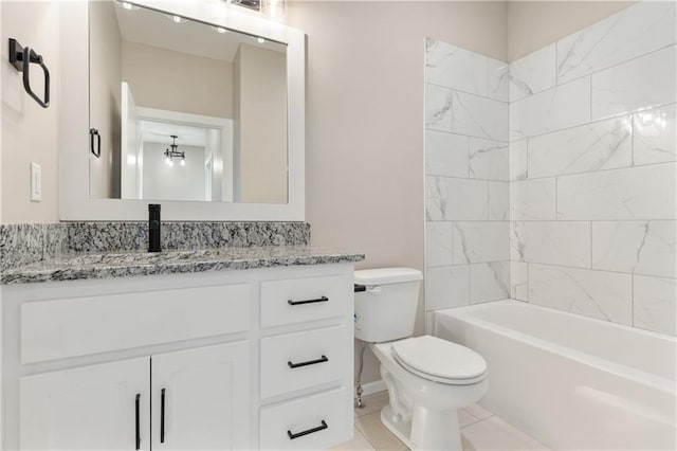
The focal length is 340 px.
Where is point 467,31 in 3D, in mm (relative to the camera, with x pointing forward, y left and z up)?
(2312, -876, 1323)

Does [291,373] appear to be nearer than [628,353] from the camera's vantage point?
Yes

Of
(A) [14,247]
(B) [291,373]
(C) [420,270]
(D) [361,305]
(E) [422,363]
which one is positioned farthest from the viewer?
(C) [420,270]

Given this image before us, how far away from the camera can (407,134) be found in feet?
6.80

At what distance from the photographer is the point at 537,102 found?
2.32 metres

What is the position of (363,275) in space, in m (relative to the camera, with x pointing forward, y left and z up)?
(1.73, -0.13, -0.26)

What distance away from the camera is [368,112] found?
1.95 meters

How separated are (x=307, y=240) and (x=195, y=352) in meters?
0.89

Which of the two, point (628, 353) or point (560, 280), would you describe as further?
point (560, 280)

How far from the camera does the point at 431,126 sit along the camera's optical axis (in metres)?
2.15

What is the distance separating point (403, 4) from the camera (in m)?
2.06

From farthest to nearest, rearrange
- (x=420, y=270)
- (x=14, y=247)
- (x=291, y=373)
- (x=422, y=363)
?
(x=420, y=270), (x=422, y=363), (x=291, y=373), (x=14, y=247)

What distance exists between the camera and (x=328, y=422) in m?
1.15

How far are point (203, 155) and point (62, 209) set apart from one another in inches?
22.2

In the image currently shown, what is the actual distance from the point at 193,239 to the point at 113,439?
783mm

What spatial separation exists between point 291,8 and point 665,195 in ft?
7.02

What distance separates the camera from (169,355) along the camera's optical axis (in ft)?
2.99

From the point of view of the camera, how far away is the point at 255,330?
1024mm

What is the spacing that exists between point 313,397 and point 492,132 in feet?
6.99

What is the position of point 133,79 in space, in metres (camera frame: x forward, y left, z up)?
(1.43, 0.86, 0.61)

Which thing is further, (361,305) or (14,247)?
(361,305)

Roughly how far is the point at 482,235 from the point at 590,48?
1.29 m

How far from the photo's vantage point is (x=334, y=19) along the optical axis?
1.85 metres
